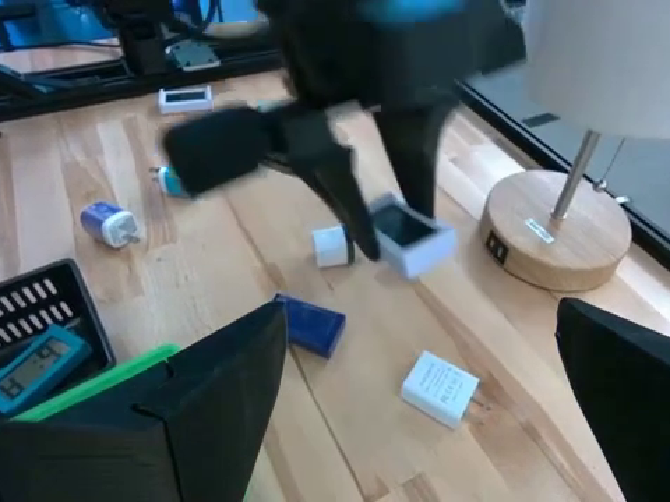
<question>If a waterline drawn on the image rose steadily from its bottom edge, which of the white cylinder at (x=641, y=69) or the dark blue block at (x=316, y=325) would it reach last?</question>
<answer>the white cylinder</answer>
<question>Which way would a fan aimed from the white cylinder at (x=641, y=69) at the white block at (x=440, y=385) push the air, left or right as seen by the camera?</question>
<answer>left</answer>
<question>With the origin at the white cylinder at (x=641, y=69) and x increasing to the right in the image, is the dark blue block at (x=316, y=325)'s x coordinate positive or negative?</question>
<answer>negative</answer>
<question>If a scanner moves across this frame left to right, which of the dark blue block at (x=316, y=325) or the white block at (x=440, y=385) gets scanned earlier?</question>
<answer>the dark blue block</answer>
